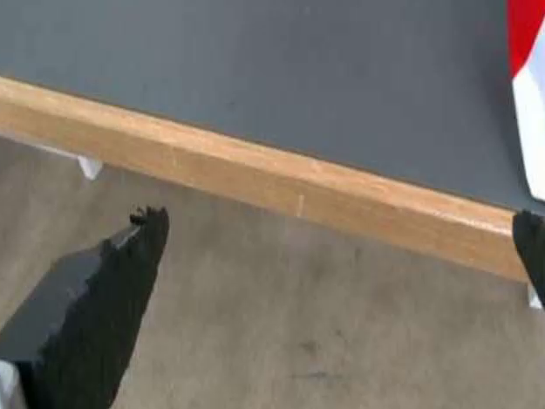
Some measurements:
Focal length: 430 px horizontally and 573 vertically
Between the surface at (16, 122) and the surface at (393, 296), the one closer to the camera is the surface at (16, 122).
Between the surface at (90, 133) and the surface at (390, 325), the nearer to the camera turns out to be the surface at (90, 133).
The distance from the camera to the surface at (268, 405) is 898 mm.
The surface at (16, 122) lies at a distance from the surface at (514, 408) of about 989 mm.
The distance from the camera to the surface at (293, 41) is 270 mm.
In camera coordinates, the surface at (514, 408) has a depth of 876 mm.
